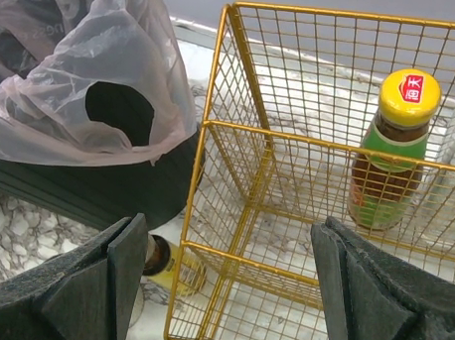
Determine the physical width of the yellow cap at 409,92. Measure in centimeters. Say it as you would aloud.
Three centimetres
Need the closer of the yellow-capped bottle at 383,184 and the yellow cap at 409,92 to the camera.
The yellow cap
